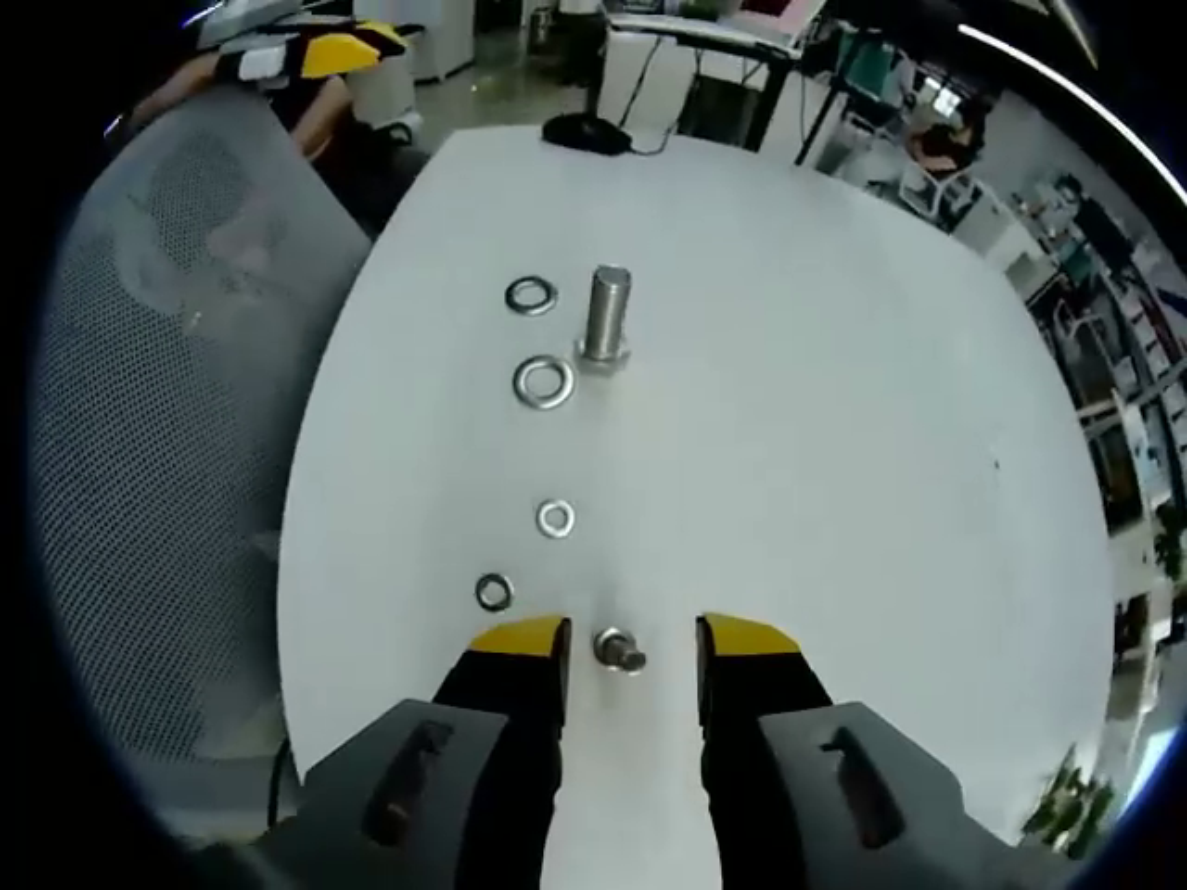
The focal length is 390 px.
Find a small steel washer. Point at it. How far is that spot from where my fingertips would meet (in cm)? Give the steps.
Where the fingertips would meet: at (651, 604), depth ≈ 12.8 cm
Small steel washer: at (542, 362), depth ≈ 23.2 cm
Ahead = object depth - fingertip depth = 23.2 - 12.8 = 10.4 cm
Right of the fingertips ≈ -5.7 cm
Down from the fingertips ≈ -10.5 cm
Straight-line distance = sqrt(ahead^2 + right^2 + down^2) = sqrt(10.4^2 + (-5.7)^2 + (-10.5)^2) = 15.8 cm
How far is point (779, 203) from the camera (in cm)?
36.9
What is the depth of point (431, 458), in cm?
20.0
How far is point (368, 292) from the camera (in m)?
0.243
